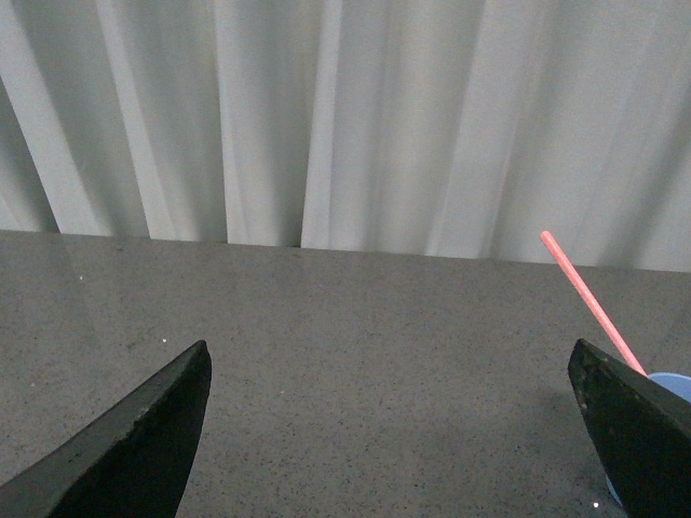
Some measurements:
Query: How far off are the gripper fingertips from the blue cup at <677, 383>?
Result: 36.7 cm, roughly.
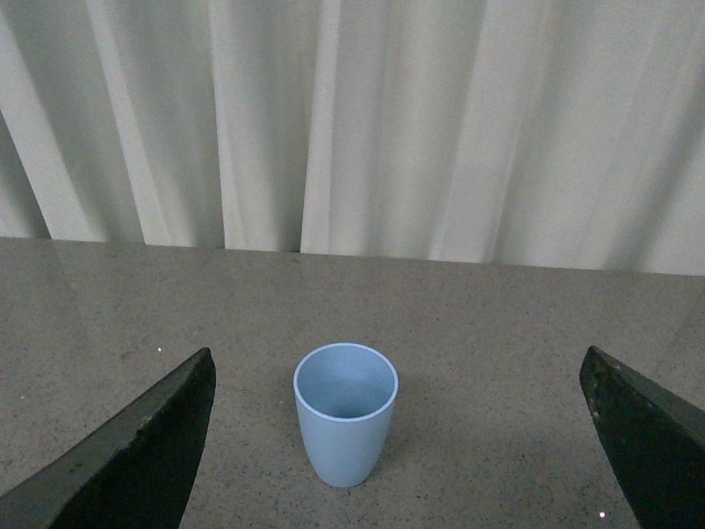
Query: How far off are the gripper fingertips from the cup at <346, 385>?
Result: 29.7 cm, roughly.
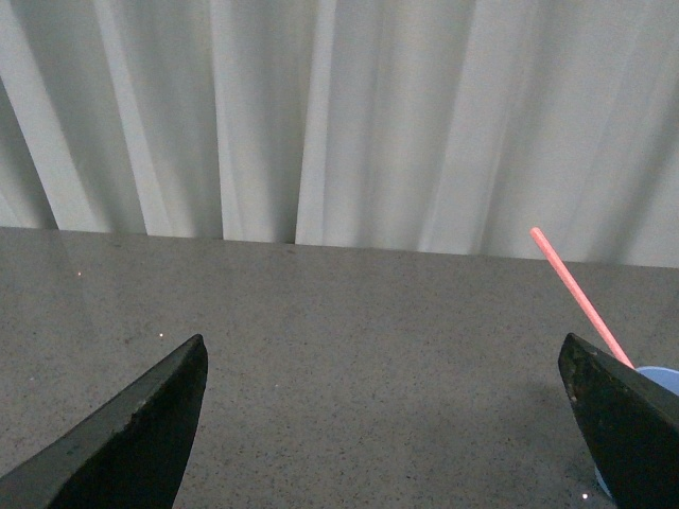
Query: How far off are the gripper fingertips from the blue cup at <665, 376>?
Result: 36.6 cm, roughly.
